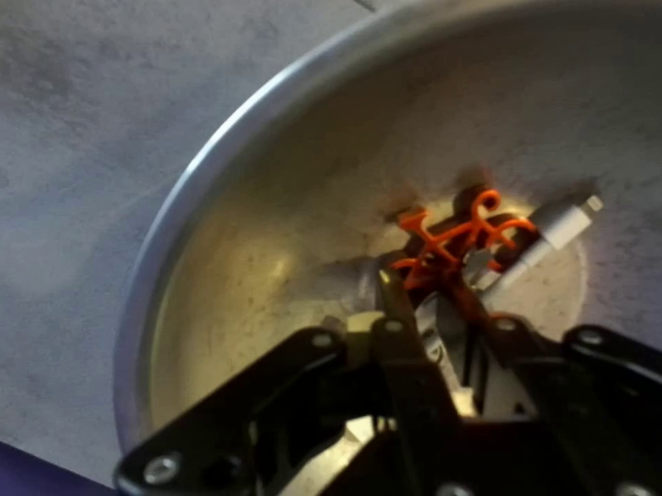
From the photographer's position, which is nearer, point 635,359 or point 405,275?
point 635,359

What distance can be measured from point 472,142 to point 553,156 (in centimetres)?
2.4

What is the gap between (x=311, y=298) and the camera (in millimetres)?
175

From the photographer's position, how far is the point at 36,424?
0.214 meters

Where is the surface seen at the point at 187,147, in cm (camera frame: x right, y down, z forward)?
(-5.2, -3.6, 18.2)

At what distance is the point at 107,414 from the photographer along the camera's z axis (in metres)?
0.212

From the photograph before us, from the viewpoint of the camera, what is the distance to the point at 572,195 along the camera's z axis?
15.9 centimetres

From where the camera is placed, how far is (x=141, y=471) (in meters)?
0.081

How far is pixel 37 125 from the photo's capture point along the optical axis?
179 mm

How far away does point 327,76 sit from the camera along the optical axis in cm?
9.3

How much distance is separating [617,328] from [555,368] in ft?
0.308

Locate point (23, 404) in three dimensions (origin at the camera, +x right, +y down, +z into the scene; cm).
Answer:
(-12.9, 6.6, 21.1)

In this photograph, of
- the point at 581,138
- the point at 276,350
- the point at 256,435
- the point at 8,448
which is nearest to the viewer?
the point at 256,435

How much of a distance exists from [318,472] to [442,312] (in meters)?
0.087

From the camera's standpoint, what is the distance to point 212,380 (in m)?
0.152

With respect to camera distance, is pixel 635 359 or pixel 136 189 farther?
pixel 136 189

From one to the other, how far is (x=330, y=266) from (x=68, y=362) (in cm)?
11.8

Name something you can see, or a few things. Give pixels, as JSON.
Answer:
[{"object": "white cable plug", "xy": [562, 231]}, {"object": "bowl", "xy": [228, 276]}]
